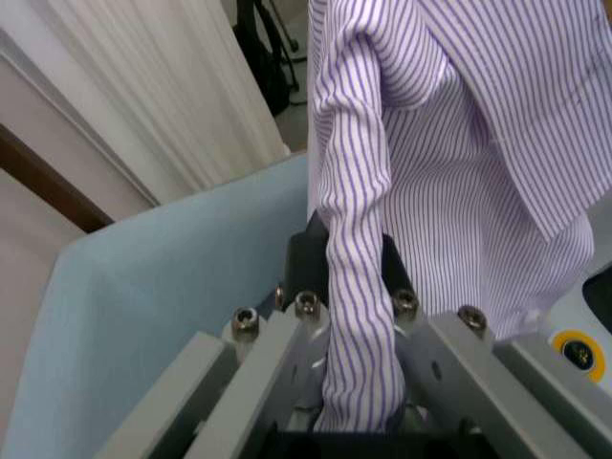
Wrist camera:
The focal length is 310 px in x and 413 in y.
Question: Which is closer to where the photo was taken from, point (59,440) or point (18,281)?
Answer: Point (59,440)

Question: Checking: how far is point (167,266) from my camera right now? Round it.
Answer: 62 centimetres

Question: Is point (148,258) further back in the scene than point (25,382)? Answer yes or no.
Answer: Yes

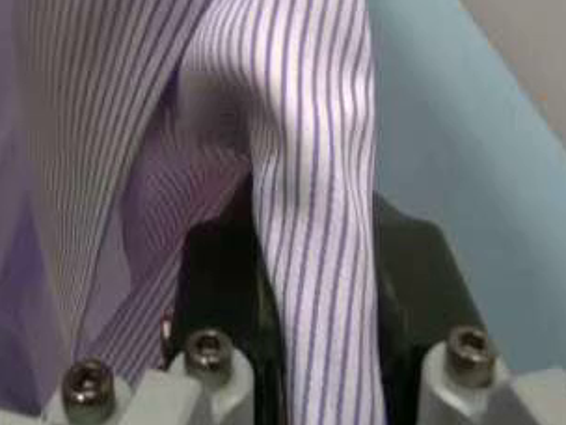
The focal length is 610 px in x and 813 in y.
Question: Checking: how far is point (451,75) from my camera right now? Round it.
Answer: 65 centimetres

